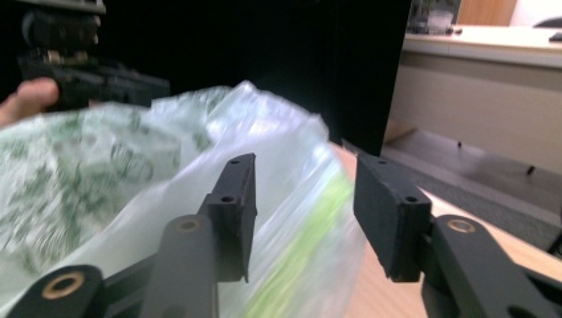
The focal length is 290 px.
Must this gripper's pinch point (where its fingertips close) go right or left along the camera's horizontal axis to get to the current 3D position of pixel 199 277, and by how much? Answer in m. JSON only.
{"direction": "left", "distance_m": 0.024}

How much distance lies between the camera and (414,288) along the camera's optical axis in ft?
1.196

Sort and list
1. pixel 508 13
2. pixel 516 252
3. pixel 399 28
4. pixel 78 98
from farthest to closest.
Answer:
pixel 508 13, pixel 399 28, pixel 516 252, pixel 78 98

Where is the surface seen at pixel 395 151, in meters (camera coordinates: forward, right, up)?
(1.924, 0.770, 0.044)

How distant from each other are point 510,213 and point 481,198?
0.461 feet

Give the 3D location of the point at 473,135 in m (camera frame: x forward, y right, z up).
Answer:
(1.440, 0.973, 0.113)

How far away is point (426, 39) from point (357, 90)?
45.2 cm

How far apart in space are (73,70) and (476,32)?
6.187 ft

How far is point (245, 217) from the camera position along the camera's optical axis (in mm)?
82

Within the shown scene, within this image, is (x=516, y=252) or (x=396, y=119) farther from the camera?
(x=396, y=119)

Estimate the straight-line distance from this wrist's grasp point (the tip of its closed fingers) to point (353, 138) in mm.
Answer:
1570

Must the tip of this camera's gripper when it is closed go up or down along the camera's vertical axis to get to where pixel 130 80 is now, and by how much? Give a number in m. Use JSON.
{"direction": "up", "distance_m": 0.081}

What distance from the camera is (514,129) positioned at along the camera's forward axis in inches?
50.47

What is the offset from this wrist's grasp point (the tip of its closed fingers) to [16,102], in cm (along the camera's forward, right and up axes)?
(13.9, -24.0, 5.5)

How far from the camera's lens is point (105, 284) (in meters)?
0.057

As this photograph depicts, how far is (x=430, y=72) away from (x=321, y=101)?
0.592m

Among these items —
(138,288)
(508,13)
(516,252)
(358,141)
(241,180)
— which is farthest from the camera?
(508,13)

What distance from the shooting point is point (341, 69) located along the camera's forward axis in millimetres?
1510

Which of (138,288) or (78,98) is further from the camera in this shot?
(78,98)

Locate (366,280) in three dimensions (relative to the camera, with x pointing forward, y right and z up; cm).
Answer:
(37.9, 11.4, -16.1)

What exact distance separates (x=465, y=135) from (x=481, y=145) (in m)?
0.085

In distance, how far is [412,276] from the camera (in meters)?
0.075

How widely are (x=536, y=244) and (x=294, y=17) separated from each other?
59.31 inches

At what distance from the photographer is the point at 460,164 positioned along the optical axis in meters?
1.738

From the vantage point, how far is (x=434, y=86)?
4.987 ft

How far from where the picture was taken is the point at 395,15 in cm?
121.4

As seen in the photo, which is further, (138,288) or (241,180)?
(241,180)
